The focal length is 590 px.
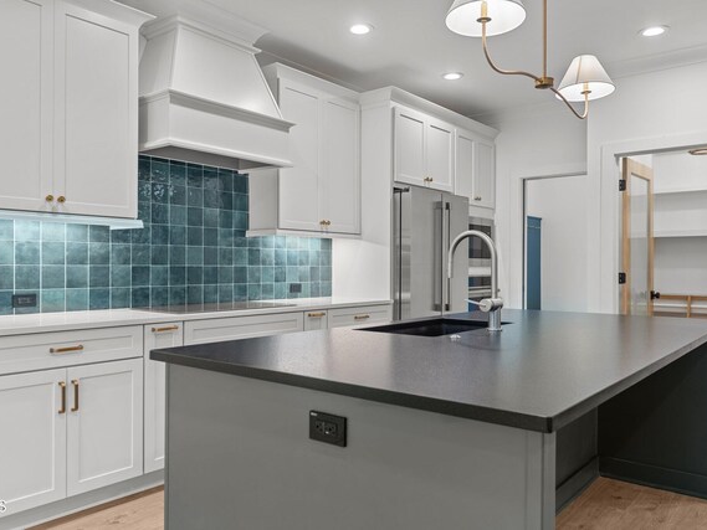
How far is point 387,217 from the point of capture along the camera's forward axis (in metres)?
4.41

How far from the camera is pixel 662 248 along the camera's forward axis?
6.56 m

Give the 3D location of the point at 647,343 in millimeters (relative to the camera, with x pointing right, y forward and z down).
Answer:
(976, 1935, 259)

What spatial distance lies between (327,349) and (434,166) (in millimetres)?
3408

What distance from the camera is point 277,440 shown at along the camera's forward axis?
1.47 m

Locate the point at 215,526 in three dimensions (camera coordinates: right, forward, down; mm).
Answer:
(-373, 1597, 709)

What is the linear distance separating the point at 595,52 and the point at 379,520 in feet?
12.6

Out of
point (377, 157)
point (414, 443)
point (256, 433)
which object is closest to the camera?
point (414, 443)

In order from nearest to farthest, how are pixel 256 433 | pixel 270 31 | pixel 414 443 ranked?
pixel 414 443, pixel 256 433, pixel 270 31

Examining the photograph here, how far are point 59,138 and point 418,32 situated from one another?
2223 millimetres

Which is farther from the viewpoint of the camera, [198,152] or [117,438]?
[198,152]

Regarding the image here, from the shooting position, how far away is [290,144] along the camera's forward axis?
3970mm

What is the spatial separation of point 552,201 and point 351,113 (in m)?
3.69

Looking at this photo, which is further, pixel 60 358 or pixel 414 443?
pixel 60 358

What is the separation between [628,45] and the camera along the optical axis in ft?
13.0

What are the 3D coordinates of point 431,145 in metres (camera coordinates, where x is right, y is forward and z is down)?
(0.65, 4.89, -0.99)

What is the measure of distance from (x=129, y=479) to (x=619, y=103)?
423 centimetres

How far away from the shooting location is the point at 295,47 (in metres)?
4.02

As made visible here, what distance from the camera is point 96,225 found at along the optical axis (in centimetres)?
329

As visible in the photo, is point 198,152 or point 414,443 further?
point 198,152

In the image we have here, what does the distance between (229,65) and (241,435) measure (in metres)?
2.59

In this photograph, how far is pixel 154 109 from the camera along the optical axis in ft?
10.5

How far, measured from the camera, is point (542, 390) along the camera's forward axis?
3.95ft
